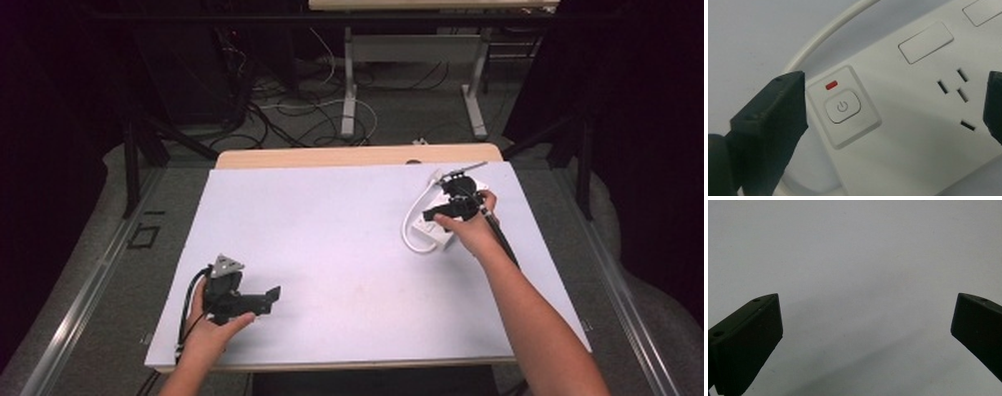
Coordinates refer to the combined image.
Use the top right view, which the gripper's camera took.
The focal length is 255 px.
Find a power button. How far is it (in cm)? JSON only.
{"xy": [841, 106], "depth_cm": 13.5}
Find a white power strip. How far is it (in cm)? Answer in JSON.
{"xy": [986, 48], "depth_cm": 14.0}
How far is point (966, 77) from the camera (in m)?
0.136
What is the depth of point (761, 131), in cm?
6.5
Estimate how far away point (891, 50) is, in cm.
14.5
